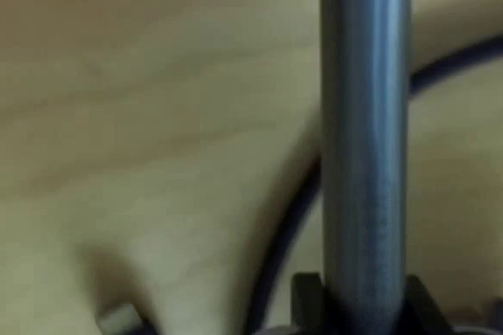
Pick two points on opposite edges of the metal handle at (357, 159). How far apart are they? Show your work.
True size ≈ 1.8 cm
Opposite edges: (321, 159), (406, 159)
Size in the image = 406 - 321 = 85 px
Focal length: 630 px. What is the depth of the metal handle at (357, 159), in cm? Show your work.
Depth = focal length * true size / size in the image = 630 * 1.8 / 85 = 13.3 cm
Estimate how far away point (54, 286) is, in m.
0.224
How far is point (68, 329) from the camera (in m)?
0.229
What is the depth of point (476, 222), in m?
0.235
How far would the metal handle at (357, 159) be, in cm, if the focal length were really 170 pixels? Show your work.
Depth = focal length * true size / size in the image = 170 * 1.8 / 85 = 3.6 cm
